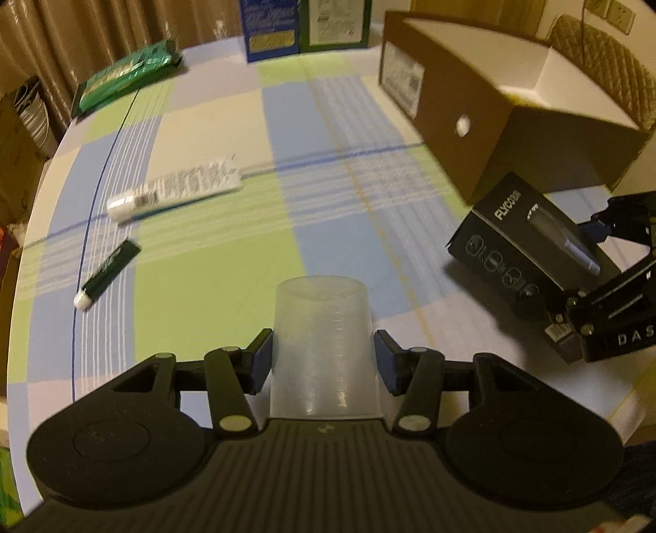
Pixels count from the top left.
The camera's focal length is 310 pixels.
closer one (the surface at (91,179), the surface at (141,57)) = The surface at (91,179)
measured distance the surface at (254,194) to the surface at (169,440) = 24.9 cm
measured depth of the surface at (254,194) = 27.4 cm
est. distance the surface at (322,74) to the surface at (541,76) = 41.2 cm
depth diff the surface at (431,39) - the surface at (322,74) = -16.9 cm
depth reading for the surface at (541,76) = 38.2 cm
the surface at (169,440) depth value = 5.0 cm
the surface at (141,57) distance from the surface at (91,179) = 27.0 cm
